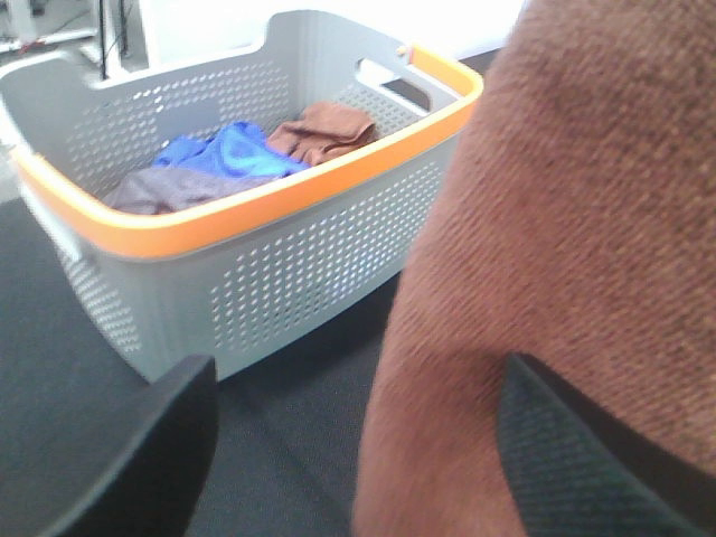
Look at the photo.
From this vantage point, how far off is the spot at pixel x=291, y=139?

63.0 cm

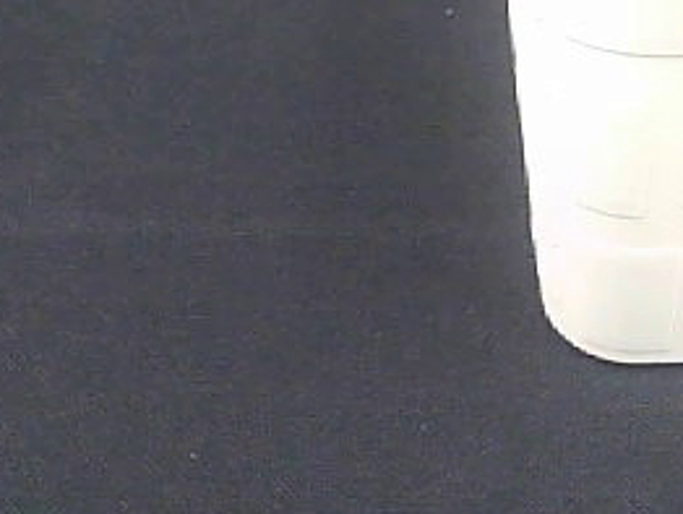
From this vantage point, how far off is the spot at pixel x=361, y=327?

42.2 cm

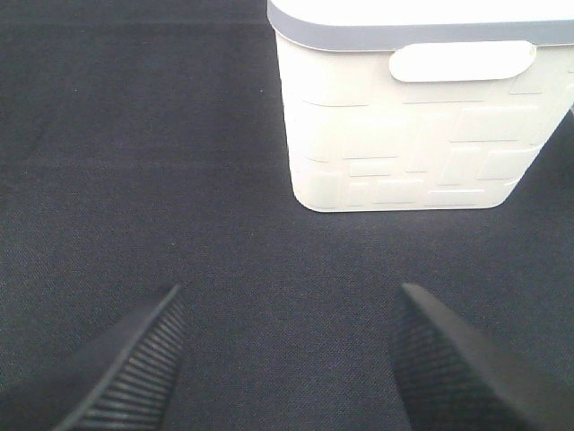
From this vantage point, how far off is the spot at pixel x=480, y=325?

34.2 cm

